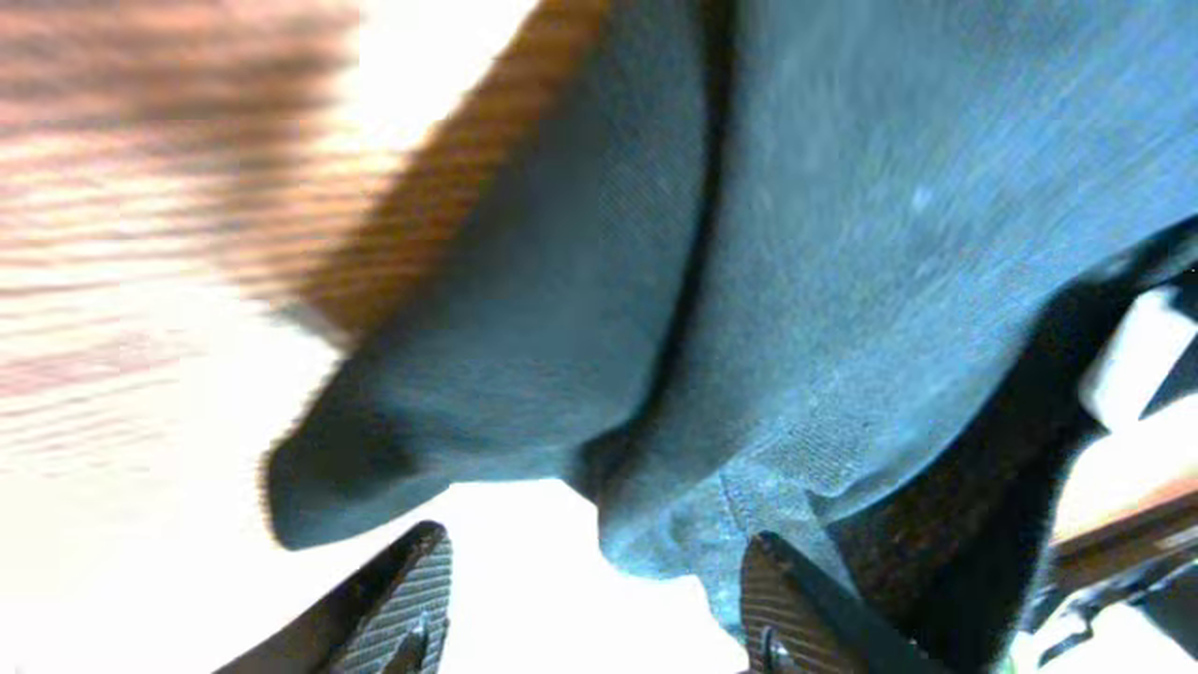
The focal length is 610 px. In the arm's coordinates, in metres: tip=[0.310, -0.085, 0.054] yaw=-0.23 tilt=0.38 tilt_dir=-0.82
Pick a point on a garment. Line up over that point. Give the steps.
Garment: pixel (667, 307)
Going straight down, the gripper lands at: (513, 320)
Gap right in the image ≈ 0.035 m
Gap up in the image ≈ 0.002 m
Image right, in the arm's axes = (cos(yaw), sin(yaw)) = (cos(-0.23), sin(-0.23)) = (0.974, -0.228)
Image up, in the arm's axes = (-sin(yaw), cos(yaw)) = (0.228, 0.974)
Move = gap right × image right + gap up × image up = 0.035 × (0.974, -0.228) + 0.002 × (0.228, 0.974) = (0.035, -0.006) m
Goal = tip + move = (0.310, -0.085) + (0.035, -0.006) = (0.345, -0.091) m
Length of the move = √(0.035² + (-0.006)²) = 0.036 m
Lined up to begin with (within 0.02 m)? 0.036 ≥ 0.02, so no
